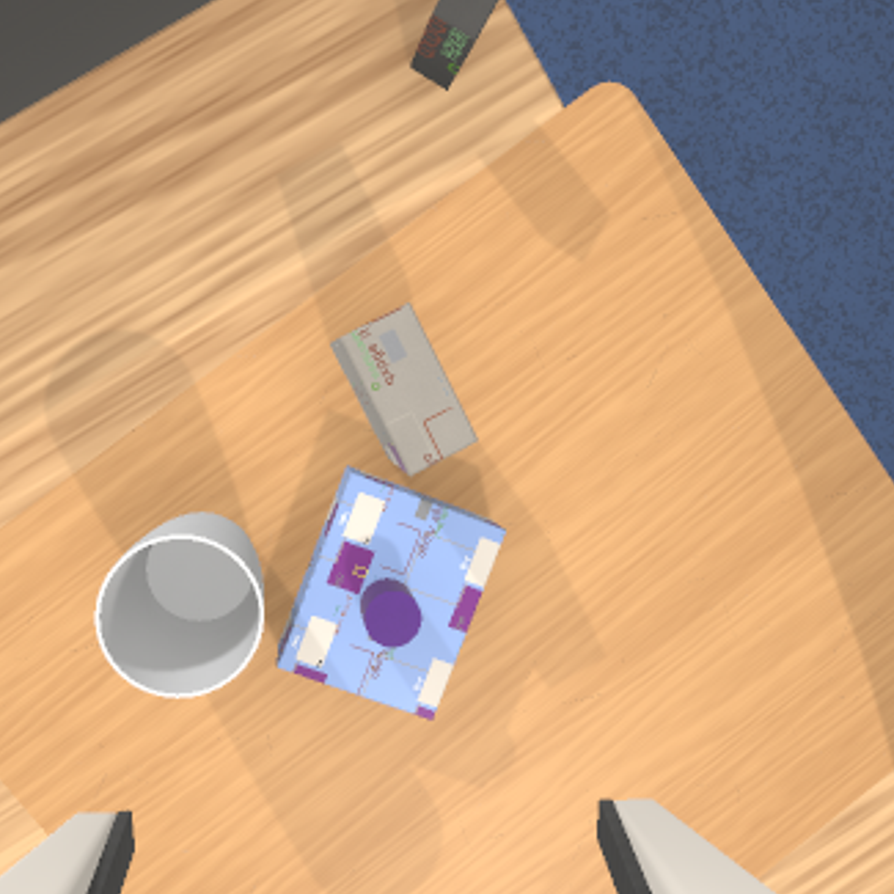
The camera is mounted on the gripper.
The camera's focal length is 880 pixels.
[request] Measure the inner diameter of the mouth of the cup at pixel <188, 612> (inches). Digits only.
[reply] 2.1
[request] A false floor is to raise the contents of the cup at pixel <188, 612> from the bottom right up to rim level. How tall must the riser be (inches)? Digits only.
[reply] 2.9
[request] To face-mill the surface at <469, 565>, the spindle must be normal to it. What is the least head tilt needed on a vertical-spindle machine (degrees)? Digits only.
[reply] 0
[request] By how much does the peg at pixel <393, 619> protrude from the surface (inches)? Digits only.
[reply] 0.8
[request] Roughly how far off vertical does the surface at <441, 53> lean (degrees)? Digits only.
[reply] 0
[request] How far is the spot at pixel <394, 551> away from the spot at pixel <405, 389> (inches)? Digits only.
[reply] 3.0
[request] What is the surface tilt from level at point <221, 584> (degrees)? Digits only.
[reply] 0
